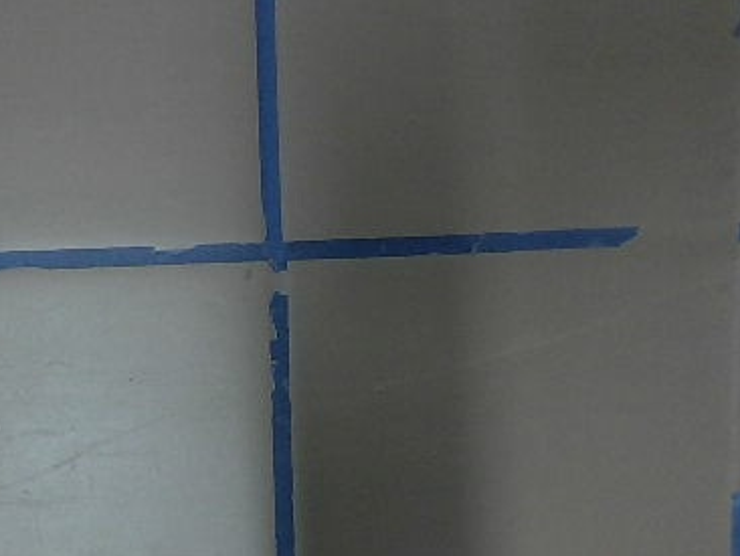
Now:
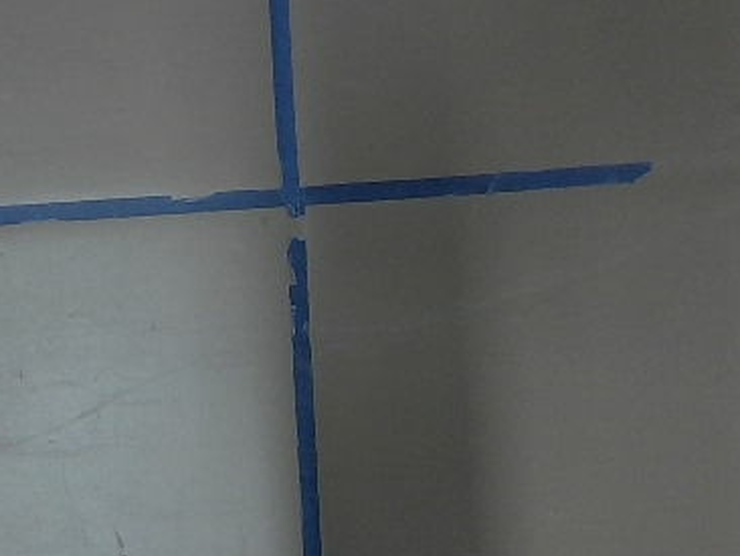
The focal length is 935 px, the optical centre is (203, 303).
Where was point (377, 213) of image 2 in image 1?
[360, 270]
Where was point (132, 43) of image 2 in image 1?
[118, 93]
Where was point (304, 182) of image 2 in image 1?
[287, 237]
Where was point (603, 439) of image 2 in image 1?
[585, 505]
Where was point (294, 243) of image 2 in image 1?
[276, 298]
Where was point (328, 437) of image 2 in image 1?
[306, 495]
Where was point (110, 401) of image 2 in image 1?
[86, 452]
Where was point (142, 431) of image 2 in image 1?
[118, 483]
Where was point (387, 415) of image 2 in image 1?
[366, 474]
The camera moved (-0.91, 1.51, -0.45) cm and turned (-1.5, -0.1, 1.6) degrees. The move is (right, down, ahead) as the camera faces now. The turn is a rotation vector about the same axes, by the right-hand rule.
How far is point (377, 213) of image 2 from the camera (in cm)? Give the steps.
Match in image 1: (360, 270)
Lens distortion: small
Without the rotation = (360, 270) rotated by (1.5, 0.1, -1.6) degrees = (361, 241)
Parallax in y = 241 − 213 = 28 px
Pixels from centre = 241 − 303 = -62 px
Depth = (focal length × move down − pixels from centre × move ahead) ÷ parallax = (935 × 1.51 − (-62) × (-0.45)) ÷ 28 = (1411.85 − 27.9) ÷ 28 = 1383.95 ÷ 28 = 49.4 cm
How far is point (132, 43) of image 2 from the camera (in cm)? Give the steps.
Match in image 1: (118, 93)
Lens distortion: small
Without the rotation = (118, 93) rotated by (1.5, 0.1, -1.6) degrees = (113, 70)
Parallax in y = 70 − 43 = 27 px
Pixels from centre = 70 − 303 = -233 px
Depth = (focal length × move down − pixels from centre × move ahead) ÷ parallax = (935 × 1.51 − (-233) × (-0.45)) ÷ 27 = (1411.85 − 104.85) ÷ 27 = 1307 ÷ 27 = 48.4 cm
